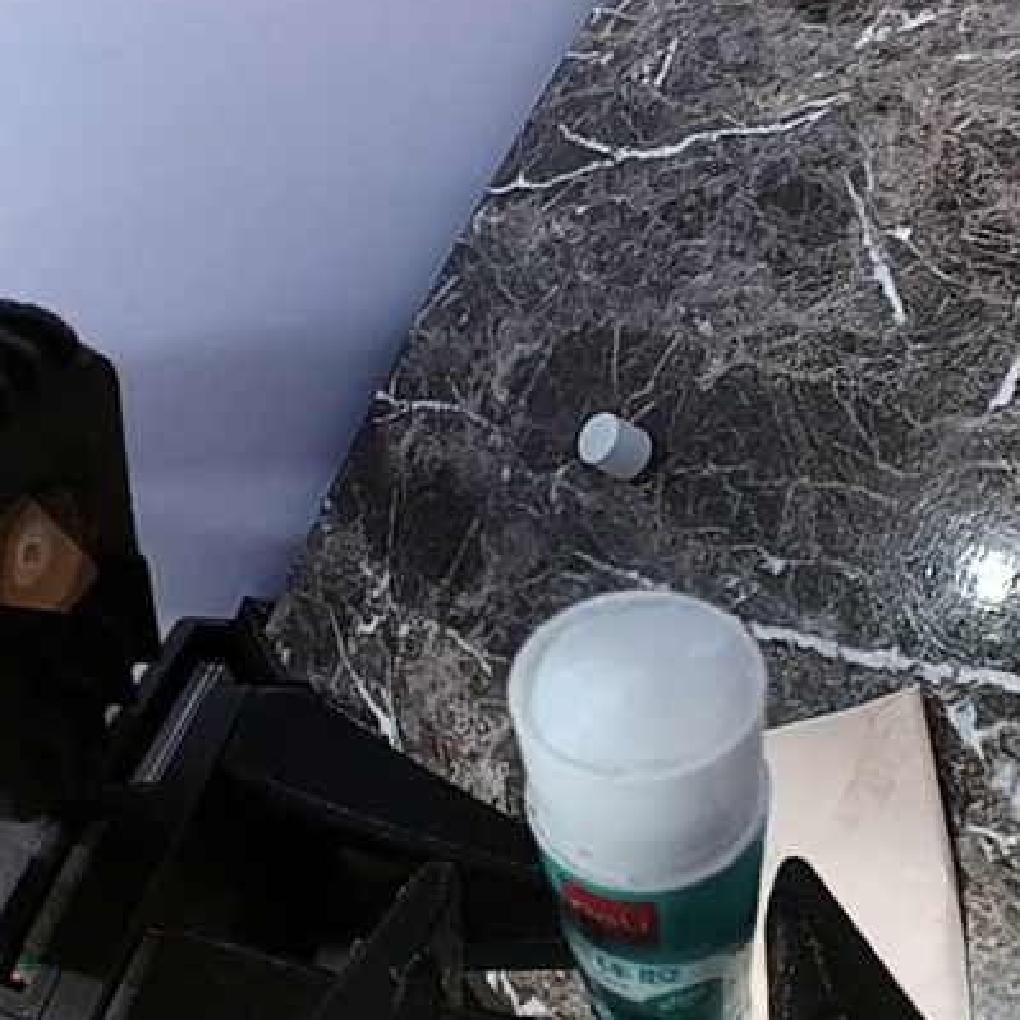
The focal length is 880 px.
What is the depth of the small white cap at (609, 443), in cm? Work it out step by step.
Real span ≈ 3.2 cm
Edges: (581, 430), (648, 463)
Span in pixels = √((648 − 581)² + (463 − 430)²) = 75 px
Depth = focal length × real span ÷ span in pixels = 880 × 3.2 ÷ 75 = 37.5 cm
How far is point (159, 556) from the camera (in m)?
0.57
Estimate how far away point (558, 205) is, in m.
0.52
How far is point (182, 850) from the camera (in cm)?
10.8
